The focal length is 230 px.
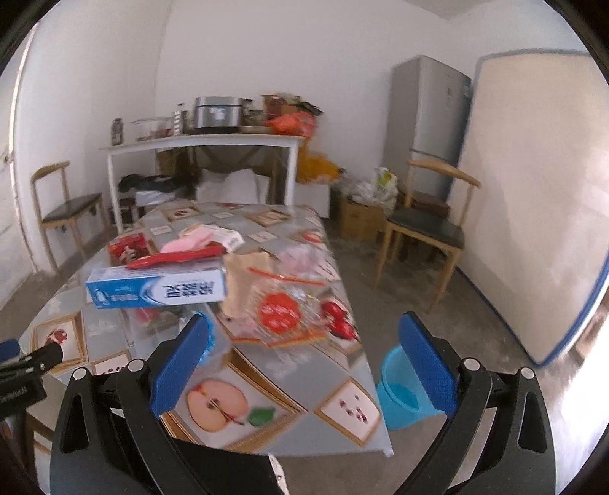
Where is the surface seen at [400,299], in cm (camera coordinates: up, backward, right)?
(-25.9, -117.8, 53.5)

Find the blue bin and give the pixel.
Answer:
[400, 392]

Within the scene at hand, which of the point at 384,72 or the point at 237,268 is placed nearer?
the point at 237,268

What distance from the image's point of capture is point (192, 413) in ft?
0.614

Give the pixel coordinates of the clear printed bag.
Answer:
(289, 305)

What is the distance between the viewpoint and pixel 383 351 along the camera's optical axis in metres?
0.857

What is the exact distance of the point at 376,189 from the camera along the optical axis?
2.028 metres

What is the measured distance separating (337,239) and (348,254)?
8.32 inches

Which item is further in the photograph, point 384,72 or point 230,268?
point 384,72

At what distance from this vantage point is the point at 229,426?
18.4 centimetres

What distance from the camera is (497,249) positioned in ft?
3.658

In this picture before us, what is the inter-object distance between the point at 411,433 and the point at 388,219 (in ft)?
3.024

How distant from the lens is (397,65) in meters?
1.732

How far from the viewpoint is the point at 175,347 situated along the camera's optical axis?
7.9 centimetres

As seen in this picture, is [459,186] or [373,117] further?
[373,117]

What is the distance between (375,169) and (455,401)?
2.486 m

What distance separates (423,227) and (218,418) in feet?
3.636

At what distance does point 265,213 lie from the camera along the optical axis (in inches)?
30.38

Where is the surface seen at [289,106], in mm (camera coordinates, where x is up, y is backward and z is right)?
(1173, -1637, -99)
